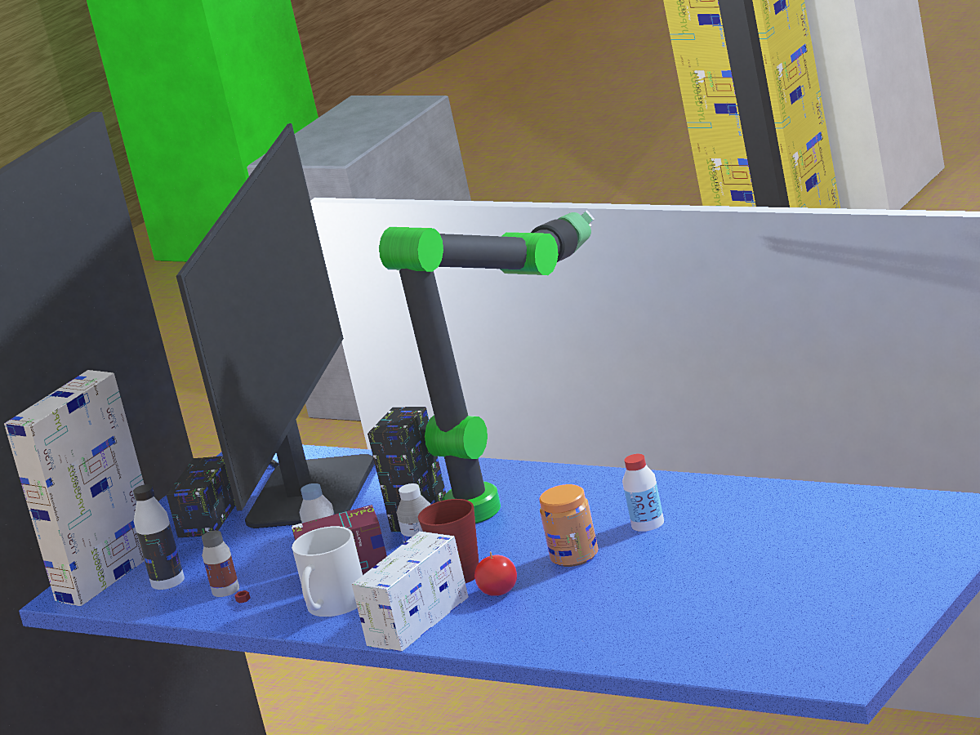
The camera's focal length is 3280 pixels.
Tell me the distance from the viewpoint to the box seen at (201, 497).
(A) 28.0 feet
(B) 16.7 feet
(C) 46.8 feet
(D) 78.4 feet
B
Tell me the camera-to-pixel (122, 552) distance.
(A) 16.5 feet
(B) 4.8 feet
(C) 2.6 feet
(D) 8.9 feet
A
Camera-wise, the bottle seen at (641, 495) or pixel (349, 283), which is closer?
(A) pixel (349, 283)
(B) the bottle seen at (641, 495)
B
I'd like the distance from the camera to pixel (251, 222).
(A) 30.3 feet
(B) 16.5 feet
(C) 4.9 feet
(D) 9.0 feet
B
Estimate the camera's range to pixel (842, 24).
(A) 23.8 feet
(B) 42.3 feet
A
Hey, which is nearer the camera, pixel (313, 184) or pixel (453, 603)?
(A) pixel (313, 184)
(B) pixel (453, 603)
B
